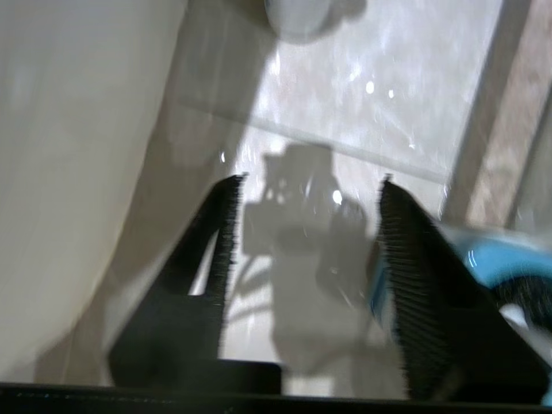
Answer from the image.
the point at (176, 171) distance to camera ... 38.6 cm.
estimated depth of the point at (282, 236) ... 40.0 cm.
the point at (407, 177) z distance from camera ... 40.8 cm.
